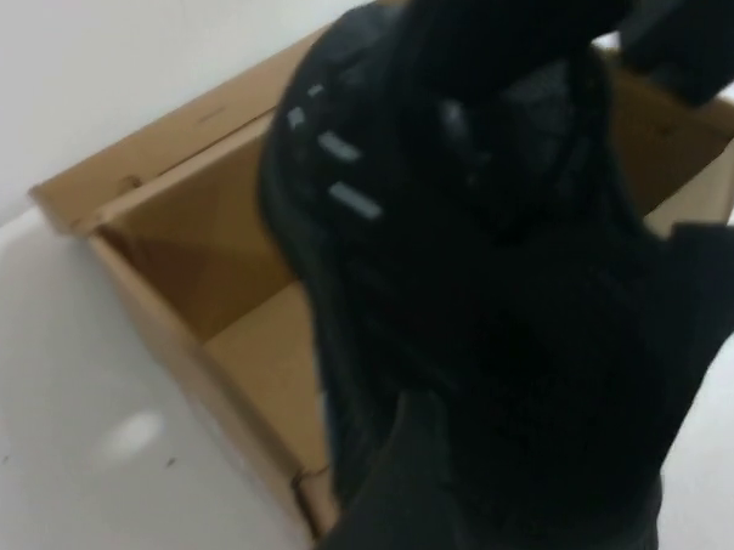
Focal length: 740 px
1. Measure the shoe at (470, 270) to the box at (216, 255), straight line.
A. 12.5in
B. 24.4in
A. 12.5in
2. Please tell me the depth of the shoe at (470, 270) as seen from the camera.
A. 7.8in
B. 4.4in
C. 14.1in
A. 7.8in
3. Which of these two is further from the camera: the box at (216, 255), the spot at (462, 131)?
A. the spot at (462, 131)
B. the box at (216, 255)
B. the box at (216, 255)
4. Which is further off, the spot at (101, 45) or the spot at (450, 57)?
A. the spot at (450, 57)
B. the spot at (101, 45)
B. the spot at (101, 45)
